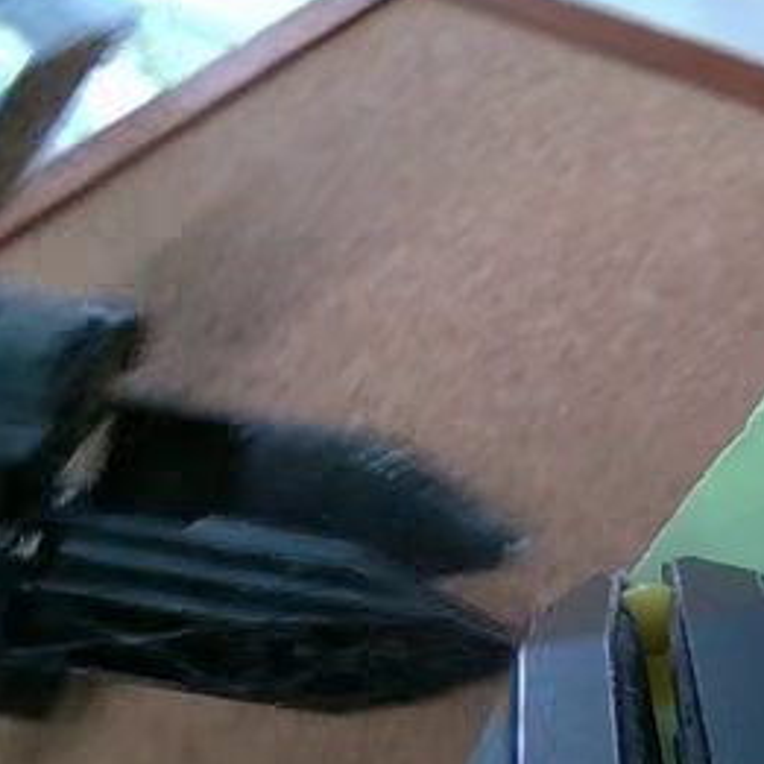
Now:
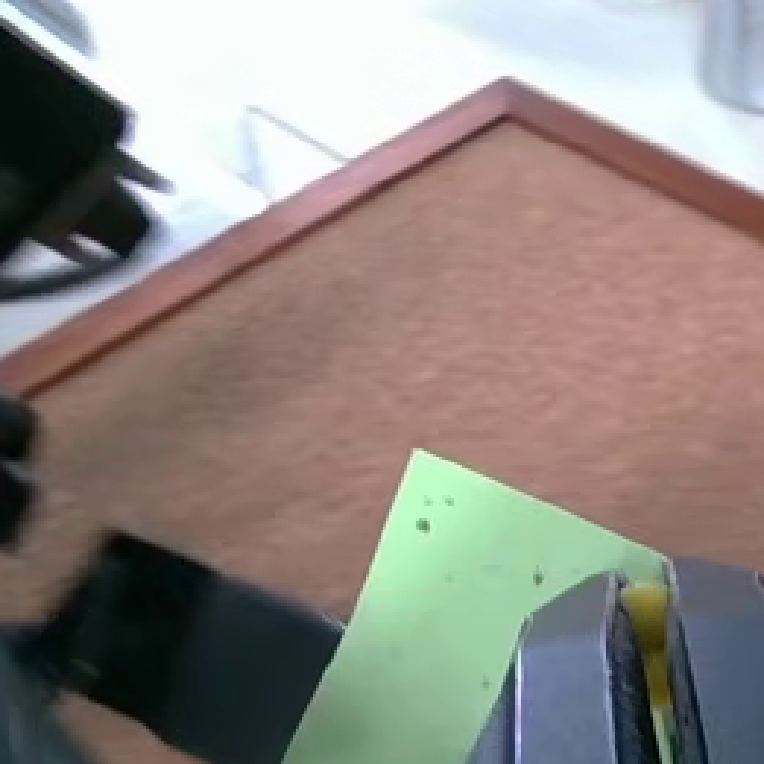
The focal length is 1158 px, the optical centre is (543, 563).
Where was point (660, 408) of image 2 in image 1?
[597, 258]
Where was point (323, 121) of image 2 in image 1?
[218, 8]
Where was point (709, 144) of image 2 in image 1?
[633, 0]
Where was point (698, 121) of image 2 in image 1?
out of view
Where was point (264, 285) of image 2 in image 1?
[162, 170]
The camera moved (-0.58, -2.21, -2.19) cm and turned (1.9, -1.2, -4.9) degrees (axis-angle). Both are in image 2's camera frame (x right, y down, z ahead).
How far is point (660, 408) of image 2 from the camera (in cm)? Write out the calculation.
In image 1: (597, 258)
Lens distortion: small
Without the rotation = (597, 258) rotated by (-1.9, 1.2, 4.9) degrees = (645, 305)
Disparity in y = 305 - 408 = -103 px
Pixels from centre = 305 - 563 = -258 px
Depth = (focal length × move down - pixels from centre × move ahead) / disparity = (1158 × (-2.21) - (-258) × (-2.19)) / (-103) = (-2559.18 - 565.02) / (-103) = -3124.2 / (-103) = 30.3 cm
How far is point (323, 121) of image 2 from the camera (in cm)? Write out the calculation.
In image 1: (218, 8)
Lens distortion: too large to triangulate
Depth by eye ≈ 41.4 cm
